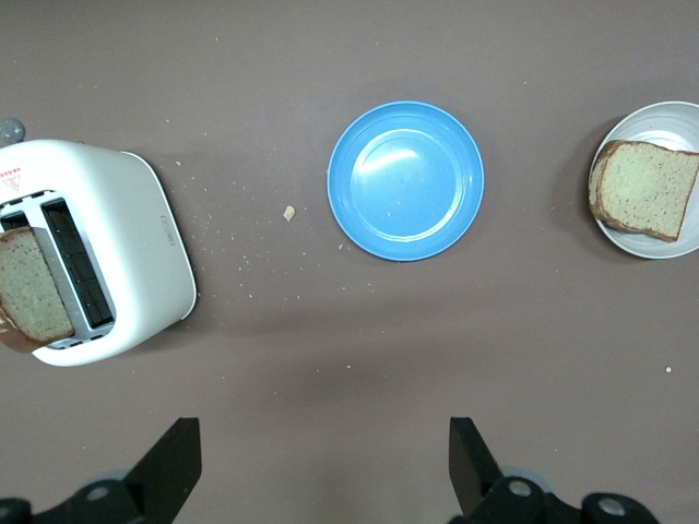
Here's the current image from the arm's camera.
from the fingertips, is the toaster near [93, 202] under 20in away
Yep
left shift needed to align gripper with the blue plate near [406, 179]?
Nope
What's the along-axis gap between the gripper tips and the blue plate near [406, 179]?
15.6in
